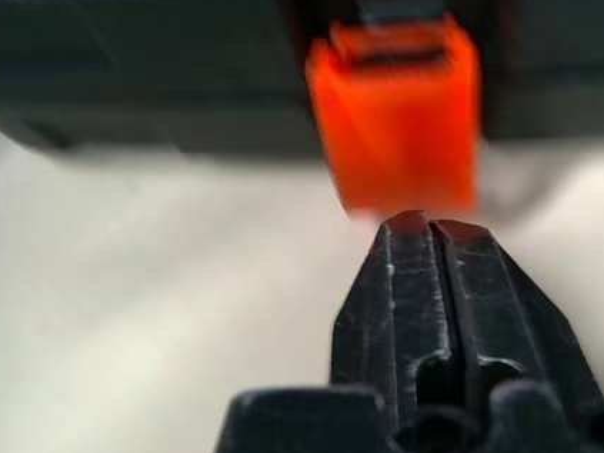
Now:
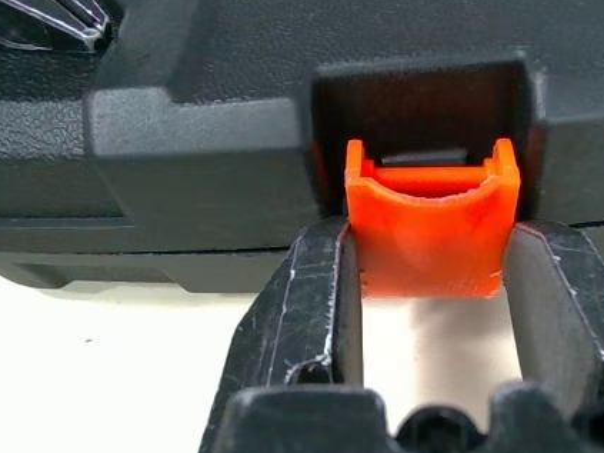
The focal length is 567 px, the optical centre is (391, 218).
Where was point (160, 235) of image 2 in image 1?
[147, 83]
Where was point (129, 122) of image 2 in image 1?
out of view
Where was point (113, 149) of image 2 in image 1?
out of view
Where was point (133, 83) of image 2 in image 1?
out of view
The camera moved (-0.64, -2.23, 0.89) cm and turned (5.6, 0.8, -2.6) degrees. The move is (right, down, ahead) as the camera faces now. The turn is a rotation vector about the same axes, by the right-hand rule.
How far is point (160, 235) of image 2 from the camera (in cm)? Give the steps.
Same point in image 1: (147, 83)
Lens distortion: small
Corrected for the turn = (147, 83) rotated by (-5.6, -0.8, 2.6) degrees = (147, 129)
Disparity in y = 129 - 235 = -106 px
Pixels from centre = 129 - 218 = -89 px
Depth = (focal length * move down - pixels from centre * move ahead) / disparity = (567 * (-2.23) - (-89) * 0.89) / (-106) = (-1264.41 - (-79.21)) / (-106) = -1185.2 / (-106) = 11.2 cm
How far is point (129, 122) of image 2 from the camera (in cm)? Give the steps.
Same point in image 1: out of view, so can't triangulate
Depth by eye ~ 9.2 cm
